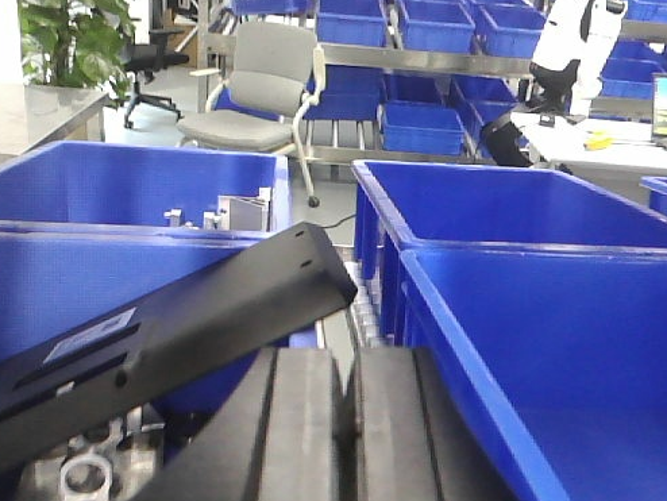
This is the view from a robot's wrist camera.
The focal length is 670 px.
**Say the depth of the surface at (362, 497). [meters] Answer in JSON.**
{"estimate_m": 0.084}

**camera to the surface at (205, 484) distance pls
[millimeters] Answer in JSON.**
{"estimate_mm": 84}

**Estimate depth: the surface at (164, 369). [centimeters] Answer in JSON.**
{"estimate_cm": 43.4}

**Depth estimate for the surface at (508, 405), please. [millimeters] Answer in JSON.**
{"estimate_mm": 404}

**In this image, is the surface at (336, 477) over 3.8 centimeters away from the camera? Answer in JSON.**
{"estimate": true}

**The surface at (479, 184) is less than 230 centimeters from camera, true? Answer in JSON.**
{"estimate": true}

